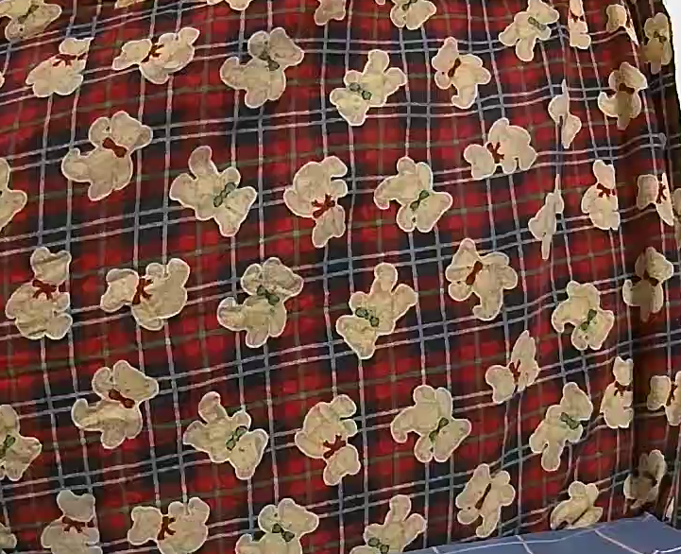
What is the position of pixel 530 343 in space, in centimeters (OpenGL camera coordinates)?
(18.7, -6.0, -54.8)

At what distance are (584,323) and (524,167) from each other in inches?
6.72

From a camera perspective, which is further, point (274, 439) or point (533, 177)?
point (533, 177)

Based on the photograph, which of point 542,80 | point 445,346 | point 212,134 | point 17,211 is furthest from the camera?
point 542,80

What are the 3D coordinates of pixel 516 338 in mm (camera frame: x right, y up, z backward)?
(168, -55, -537)

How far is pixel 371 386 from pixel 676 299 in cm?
35.4

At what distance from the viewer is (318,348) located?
0.507 meters

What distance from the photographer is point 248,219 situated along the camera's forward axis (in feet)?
1.615

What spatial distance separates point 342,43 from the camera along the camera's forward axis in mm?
532

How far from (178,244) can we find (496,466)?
36.0cm

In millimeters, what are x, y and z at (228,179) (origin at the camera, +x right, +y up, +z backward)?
(-96, 87, -494)

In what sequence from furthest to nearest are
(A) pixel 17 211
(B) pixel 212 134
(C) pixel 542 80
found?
(C) pixel 542 80, (B) pixel 212 134, (A) pixel 17 211

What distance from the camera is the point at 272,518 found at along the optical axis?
48.2cm

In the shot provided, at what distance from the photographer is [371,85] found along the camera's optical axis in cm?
54.0

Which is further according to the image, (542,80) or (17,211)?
(542,80)

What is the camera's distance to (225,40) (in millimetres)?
481

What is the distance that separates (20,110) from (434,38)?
15.74 inches

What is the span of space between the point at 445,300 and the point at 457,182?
11.6 centimetres

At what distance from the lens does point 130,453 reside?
0.450m

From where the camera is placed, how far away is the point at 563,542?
0.501 metres

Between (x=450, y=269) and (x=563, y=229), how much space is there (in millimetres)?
144

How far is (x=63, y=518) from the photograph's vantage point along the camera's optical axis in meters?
0.433
